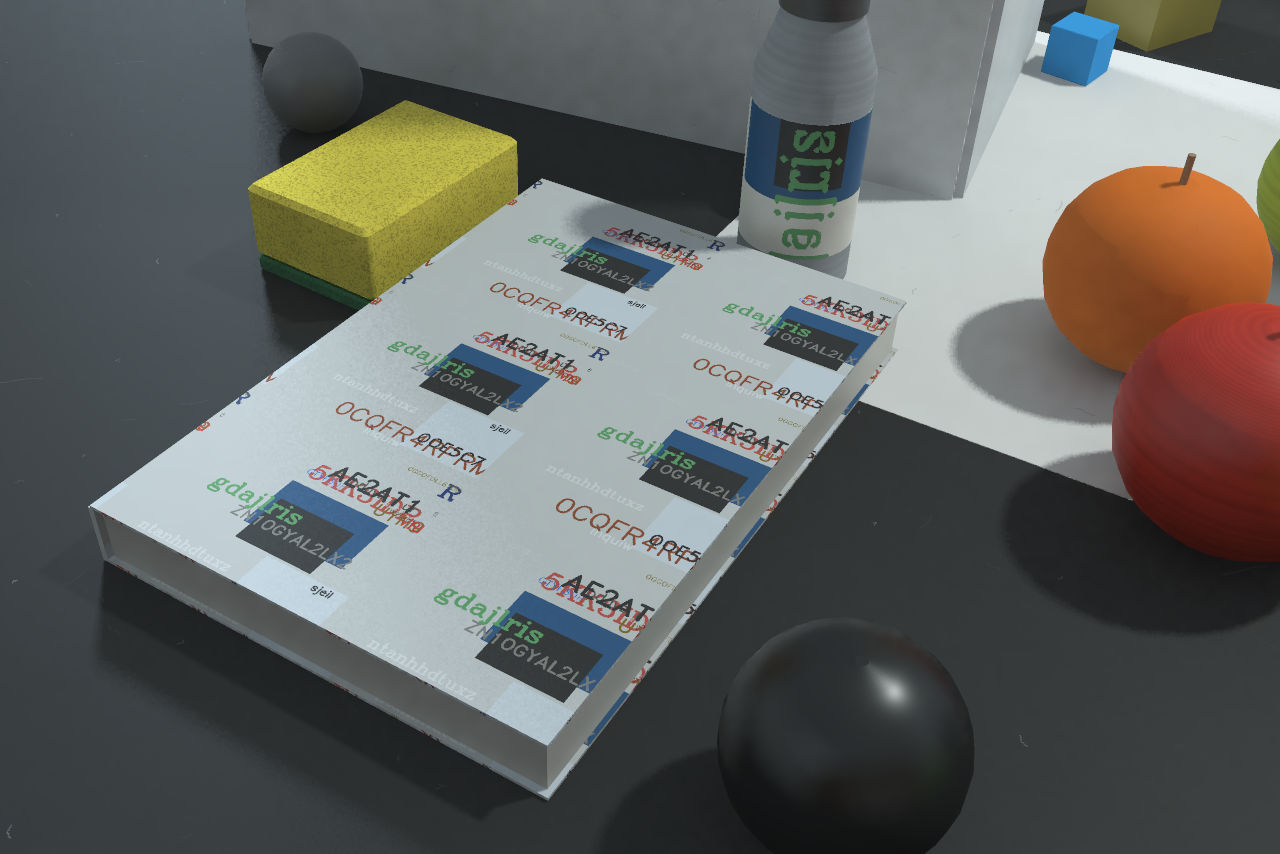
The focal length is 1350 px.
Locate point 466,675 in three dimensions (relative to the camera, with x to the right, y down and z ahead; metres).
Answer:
(-0.041, 0.059, 0.322)

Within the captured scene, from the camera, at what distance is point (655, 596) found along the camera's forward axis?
34.5 cm

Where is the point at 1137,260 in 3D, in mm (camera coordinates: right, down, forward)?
(155, -52, 421)

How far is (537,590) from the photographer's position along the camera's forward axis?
34.5 centimetres

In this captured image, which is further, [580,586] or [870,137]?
[870,137]

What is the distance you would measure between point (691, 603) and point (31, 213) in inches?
12.46

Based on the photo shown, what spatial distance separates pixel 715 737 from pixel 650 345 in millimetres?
139

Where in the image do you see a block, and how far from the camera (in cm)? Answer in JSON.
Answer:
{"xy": [1079, 48], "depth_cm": 63.4}

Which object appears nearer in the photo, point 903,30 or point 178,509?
point 178,509

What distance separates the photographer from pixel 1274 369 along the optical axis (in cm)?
35.3

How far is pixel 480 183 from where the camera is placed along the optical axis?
0.496m

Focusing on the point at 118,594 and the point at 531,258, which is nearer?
the point at 118,594

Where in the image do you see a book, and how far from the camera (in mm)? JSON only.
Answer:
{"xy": [510, 471], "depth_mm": 380}

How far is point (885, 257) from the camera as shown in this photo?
515mm

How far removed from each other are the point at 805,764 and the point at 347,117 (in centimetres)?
38.6

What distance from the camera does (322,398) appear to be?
40.2 cm

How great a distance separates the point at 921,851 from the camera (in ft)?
0.938

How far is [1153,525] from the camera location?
15.91 inches

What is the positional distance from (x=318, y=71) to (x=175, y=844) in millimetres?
340
